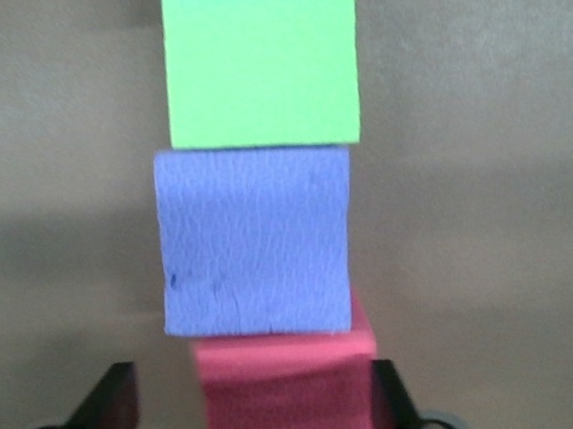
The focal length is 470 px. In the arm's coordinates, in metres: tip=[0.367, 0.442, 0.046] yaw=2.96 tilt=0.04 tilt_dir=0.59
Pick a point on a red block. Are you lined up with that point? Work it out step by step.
Red block: pixel (284, 406)
Spot straight below the gripper: (255, 372)
Error right in the image ≈ 0.010 m
Error up in the image ≈ -0.005 m
Image right, in the arm's axes = (cos(yaw), sin(yaw)) = (cos(2.96), sin(2.96)) = (-0.984, 0.181)
Image up, in the arm's axes = (-sin(yaw), cos(yaw)) = (-0.181, -0.984)
Move = error right × image right + error up × image up = 0.010 × (-0.984, 0.181) + (-0.005) × (-0.181, -0.984) = (-0.009, 0.007) m
New position = tip + move = (0.367, 0.442) + (-0.009, 0.007) = (0.358, 0.449) m
Length of the move = √((-0.009)² + 0.007²) = 0.011 m
Lined up (within 0.02 m)? 0.011 < 0.02, so yes
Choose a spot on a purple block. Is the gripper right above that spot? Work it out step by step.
Purple block: pixel (254, 239)
Spot straight below the gripper: (255, 372)
Error right in the image ≈ 0.002 m
Error up in the image ≈ 0.051 m
Image right, in the arm's axes = (cos(yaw), sin(yaw)) = (cos(2.96), sin(2.96)) = (-0.984, 0.181)
Image up, in the arm's axes = (-sin(yaw), cos(yaw)) = (-0.181, -0.984)
Move = error right × image right + error up × image up = 0.002 × (-0.984, 0.181) + 0.051 × (-0.181, -0.984) = (-0.011, -0.050) m
New position = tip + move = (0.367, 0.442) + (-0.011, -0.050) = (0.356, 0.392) m
Length of the move = √((-0.011)² + (-0.050)²) = 0.051 m
Lined up (within 0.02 m)? 0.051 ≥ 0.02, so no
